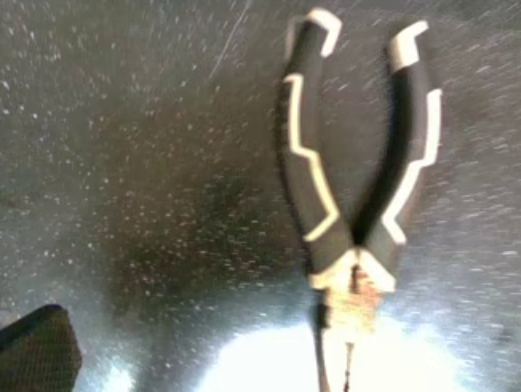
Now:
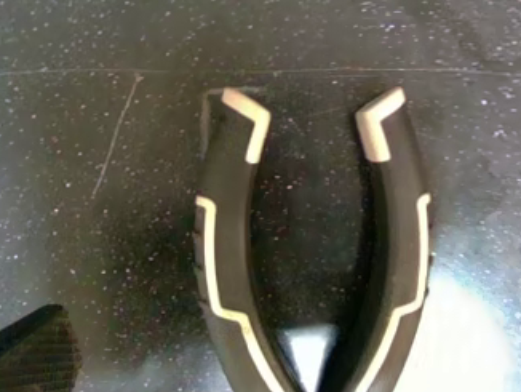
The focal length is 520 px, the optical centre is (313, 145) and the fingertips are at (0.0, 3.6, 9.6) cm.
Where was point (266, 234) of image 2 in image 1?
[324, 118]
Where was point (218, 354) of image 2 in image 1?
[287, 189]
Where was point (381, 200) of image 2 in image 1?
[405, 93]
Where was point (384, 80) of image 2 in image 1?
[410, 24]
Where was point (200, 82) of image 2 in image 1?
[288, 11]
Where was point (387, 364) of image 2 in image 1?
[409, 200]
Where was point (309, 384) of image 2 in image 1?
[348, 219]
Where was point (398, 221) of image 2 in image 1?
[417, 105]
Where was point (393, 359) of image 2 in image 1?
[413, 198]
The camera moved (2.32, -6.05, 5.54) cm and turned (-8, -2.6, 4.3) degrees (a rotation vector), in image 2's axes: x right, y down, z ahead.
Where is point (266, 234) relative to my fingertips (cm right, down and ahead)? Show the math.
Match in image 1: (324, 118)
Lens distortion: small
Corrected for the turn = (324, 118) rotated by (8, 2.6, -4.3) degrees = (343, 42)
Parallax in y = 42 − 234 = -192 px
Pixels from centre = 42 − 145 = -103 px
Depth = (focal length × move down − pixels from centre × move ahead) ÷ parallax = (520 × (-6.05) − (-103) × 5.54) ÷ (-192) = (-3146 − (-570.62)) ÷ (-192) = -2575.38 ÷ (-192) = 13.4 cm
Right of the camera = (x − centre x) × depth ÷ focal length = (266 − 313) × 13.4 ÷ 520 = -1.2 cm
Down from the camera = (y − centre y) × depth ÷ focal length = (234 − 145) × 13.4 ÷ 520 = 2.3 cm
From the fingertips = (right, down, depth) − fingertips = (-1.2, 2.3, 13.4) − (0.0, 3.6, 9.6) = (-1.2, -1.3, 3.8) cm
Between the fingers? no
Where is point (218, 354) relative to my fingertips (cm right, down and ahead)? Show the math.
Match in image 1: (287, 189)
Lens distortion: small
Corrected for the turn = (287, 189) rotated by (8, 2.6, -4.3) degrees = (311, 117)
Parallax in y = 117 − 354 = -237 px
Pixels from centre = 117 − 145 = -28 px
Depth = (focal length × move down − pixels from centre × move ahead) ÷ parallax = (520 × (-6.05) − (-28) × 5.54) ÷ (-237) = (-3146 − (-155.12)) ÷ (-237) = -2990.88 ÷ (-237) = 12.6 cm
Right of the camera = (x − centre x) × depth ÷ focal length = (218 − 313) × 12.6 ÷ 520 = -2.3 cm
Down from the camera = (y − centre y) × depth ÷ focal length = (354 − 145) × 12.6 ÷ 520 = 5.1 cm
From the fingertips = (right, down, depth) − fingertips = (-2.3, 5.1, 12.6) − (0.0, 3.6, 9.6) = (-2.3, 1.5, 3.0) cm
Between the fingers? no
